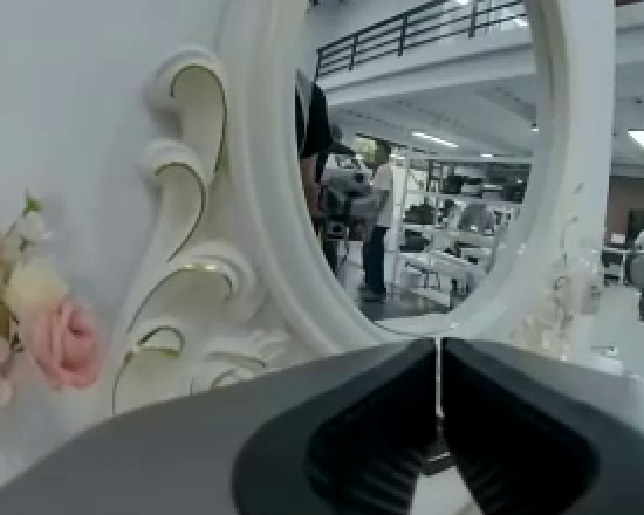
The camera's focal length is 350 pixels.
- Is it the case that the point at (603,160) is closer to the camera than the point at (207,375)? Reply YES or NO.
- NO
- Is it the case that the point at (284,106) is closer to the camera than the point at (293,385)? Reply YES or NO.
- NO
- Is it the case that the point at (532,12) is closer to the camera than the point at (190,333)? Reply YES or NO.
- NO
